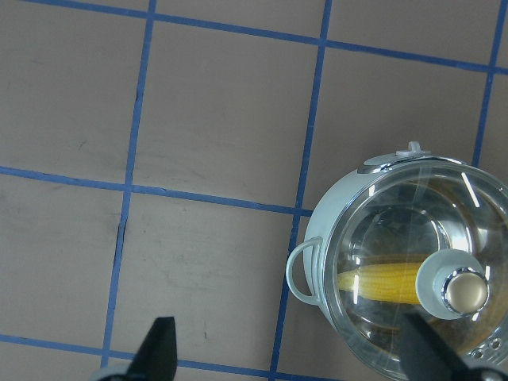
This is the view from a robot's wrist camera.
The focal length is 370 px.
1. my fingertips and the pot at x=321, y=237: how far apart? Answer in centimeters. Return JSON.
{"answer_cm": 25.1}
